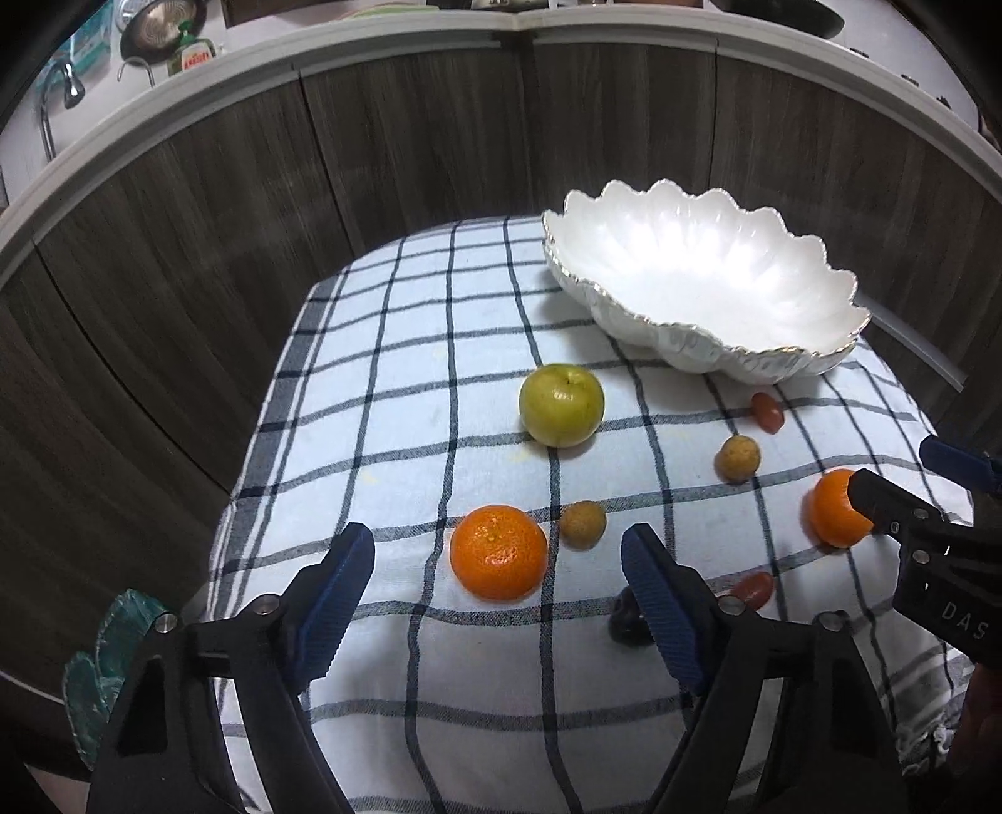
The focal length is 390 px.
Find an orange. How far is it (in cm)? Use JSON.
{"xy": [497, 551], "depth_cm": 15.6}
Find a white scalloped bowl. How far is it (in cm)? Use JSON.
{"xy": [707, 293], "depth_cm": 29.6}
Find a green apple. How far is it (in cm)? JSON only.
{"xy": [562, 406], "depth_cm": 19.5}
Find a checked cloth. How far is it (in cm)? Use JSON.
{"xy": [401, 401], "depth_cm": 25.9}
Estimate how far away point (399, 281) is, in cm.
36.1
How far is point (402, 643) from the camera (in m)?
0.158
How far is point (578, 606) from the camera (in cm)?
16.4
